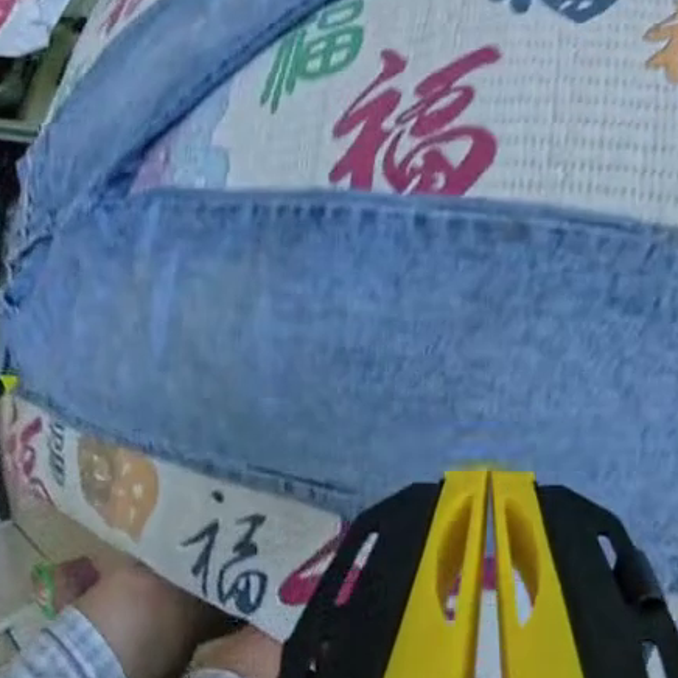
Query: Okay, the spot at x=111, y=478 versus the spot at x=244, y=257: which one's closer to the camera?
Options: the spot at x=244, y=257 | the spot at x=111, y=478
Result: the spot at x=244, y=257
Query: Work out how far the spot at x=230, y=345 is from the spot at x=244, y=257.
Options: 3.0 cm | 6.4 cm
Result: 6.4 cm
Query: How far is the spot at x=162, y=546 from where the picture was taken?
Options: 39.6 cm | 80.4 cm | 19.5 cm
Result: 39.6 cm
